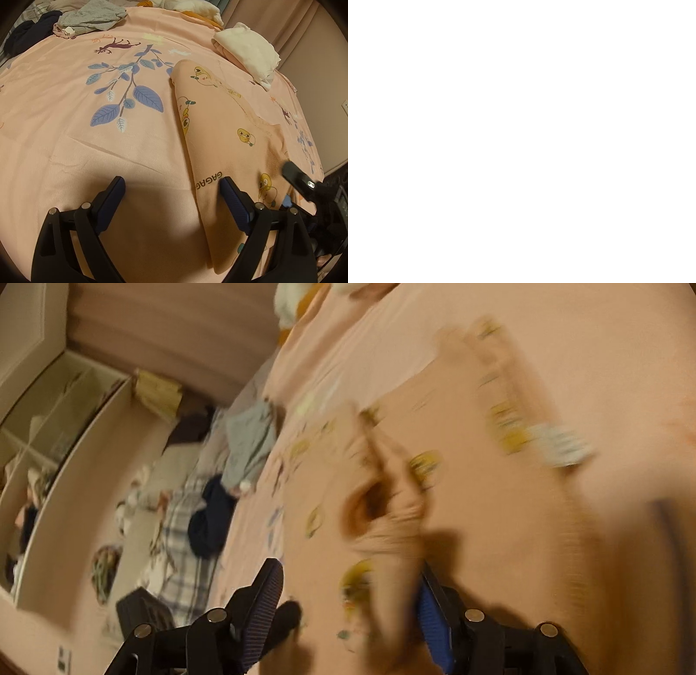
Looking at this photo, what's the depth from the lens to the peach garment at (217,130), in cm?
12.8 centimetres.
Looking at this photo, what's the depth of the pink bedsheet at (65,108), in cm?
11.5 centimetres.
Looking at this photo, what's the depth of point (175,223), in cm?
9.7 centimetres.
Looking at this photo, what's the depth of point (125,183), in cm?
10.3 centimetres.
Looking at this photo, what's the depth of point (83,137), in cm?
10.8 centimetres.
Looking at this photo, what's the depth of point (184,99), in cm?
14.6 centimetres.
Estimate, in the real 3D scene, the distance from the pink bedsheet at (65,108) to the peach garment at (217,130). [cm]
17.5 centimetres.
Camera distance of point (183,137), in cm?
14.8 centimetres.
